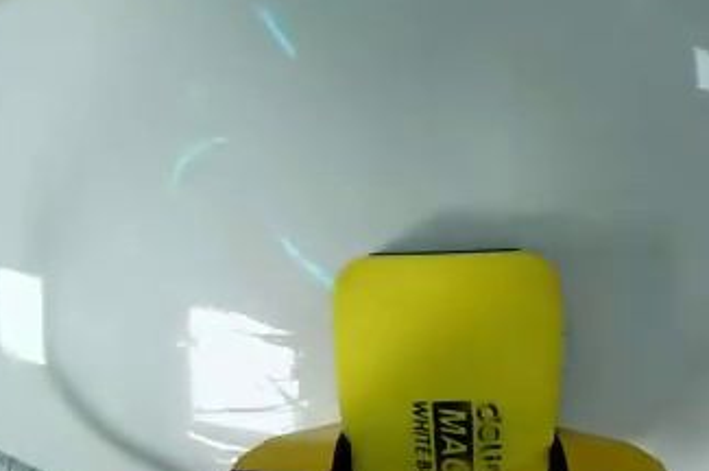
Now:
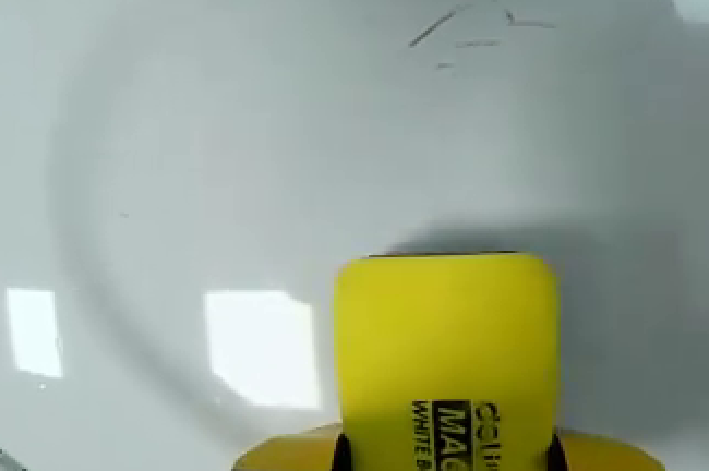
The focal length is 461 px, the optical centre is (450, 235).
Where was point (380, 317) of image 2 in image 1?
moved
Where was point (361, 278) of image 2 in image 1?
moved
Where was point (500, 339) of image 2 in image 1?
moved
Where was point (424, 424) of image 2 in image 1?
moved
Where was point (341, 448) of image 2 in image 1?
on the gripper
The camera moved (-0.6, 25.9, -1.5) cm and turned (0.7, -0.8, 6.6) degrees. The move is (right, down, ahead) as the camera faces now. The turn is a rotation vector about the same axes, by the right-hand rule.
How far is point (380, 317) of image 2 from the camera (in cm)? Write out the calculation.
Match in image 1: it moved, so can't triangulate
Depth ≈ 9.6 cm
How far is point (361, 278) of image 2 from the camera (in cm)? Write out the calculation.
Match in image 1: it moved, so can't triangulate
Depth ≈ 9.7 cm
